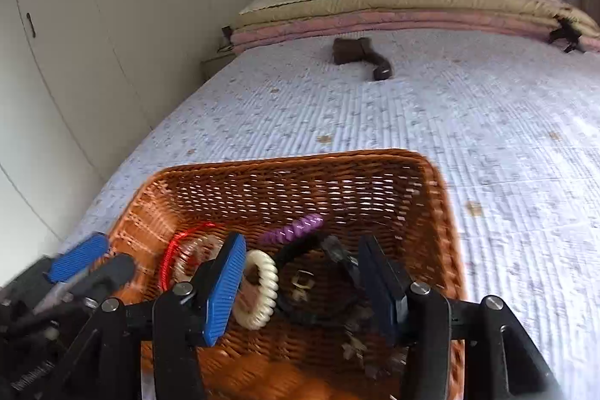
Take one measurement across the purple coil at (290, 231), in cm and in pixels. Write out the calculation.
Actual size ~ 4.5 cm
Edge pixels: (263, 243), (322, 218)
Apparent size = sqrt((322 - 263)**2 + (243 - 218)**2) = 64 px
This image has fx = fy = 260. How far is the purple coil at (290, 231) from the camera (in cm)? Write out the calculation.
Depth = focal length * actual size / apparent size = 260 * 4.5 / 64 = 18.3 cm
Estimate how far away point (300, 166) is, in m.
0.215
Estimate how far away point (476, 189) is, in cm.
22.4
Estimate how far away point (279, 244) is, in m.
0.179
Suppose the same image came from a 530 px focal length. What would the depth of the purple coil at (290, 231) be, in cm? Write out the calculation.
Depth = focal length * actual size / apparent size = 530 * 4.5 / 64 = 37.3 cm
